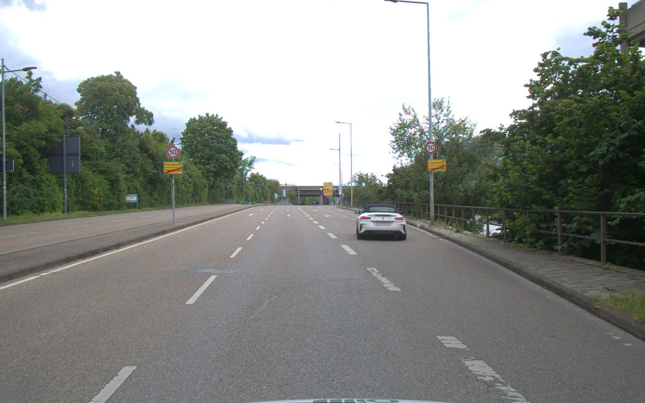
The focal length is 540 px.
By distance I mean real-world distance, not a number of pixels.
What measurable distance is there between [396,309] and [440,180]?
2923 cm

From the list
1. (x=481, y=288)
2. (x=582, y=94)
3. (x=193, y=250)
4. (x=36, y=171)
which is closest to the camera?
(x=481, y=288)

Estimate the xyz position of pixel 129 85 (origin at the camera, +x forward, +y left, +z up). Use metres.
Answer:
(55.82, 20.39, 11.05)

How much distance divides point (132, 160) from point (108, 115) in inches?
192

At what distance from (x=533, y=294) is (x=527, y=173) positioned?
8.38 meters

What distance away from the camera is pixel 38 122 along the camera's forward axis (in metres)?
35.7

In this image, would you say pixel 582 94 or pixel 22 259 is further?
pixel 582 94

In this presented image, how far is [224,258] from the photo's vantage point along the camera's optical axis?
13566mm

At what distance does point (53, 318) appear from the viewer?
6738 millimetres

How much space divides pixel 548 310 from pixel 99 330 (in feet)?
19.4

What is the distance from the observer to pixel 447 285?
971 centimetres

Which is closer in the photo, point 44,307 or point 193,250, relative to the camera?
point 44,307

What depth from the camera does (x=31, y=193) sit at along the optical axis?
1285 inches

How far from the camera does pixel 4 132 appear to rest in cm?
3192

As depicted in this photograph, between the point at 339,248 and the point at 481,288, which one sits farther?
the point at 339,248

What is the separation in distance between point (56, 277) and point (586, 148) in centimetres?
1137

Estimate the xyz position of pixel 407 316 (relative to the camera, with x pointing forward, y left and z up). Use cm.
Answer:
(709, -105, -148)

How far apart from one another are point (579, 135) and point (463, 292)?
5.91 metres

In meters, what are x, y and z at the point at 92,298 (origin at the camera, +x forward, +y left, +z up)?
(8.08, 3.51, -1.42)

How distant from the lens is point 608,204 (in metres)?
13.1

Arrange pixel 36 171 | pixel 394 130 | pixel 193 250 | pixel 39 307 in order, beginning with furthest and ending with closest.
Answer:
pixel 394 130 > pixel 36 171 > pixel 193 250 > pixel 39 307

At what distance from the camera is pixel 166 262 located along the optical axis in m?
12.5

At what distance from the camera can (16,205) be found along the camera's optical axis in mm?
31317
